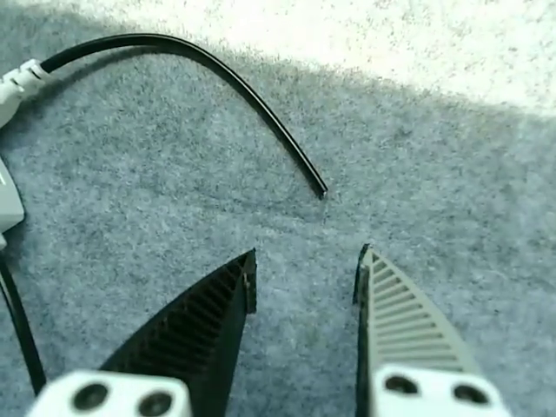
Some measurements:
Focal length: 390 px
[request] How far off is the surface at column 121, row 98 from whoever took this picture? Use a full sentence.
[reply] Seen from the camera, the surface at column 121, row 98 lies at a depth of 148 millimetres.
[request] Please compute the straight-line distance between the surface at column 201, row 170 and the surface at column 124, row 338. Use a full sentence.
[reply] The distance of the surface at column 201, row 170 from the surface at column 124, row 338 is about 72 millimetres.
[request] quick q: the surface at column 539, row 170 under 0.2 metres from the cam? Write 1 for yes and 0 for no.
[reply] 1
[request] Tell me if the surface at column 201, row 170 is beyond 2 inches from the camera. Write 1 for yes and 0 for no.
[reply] 1
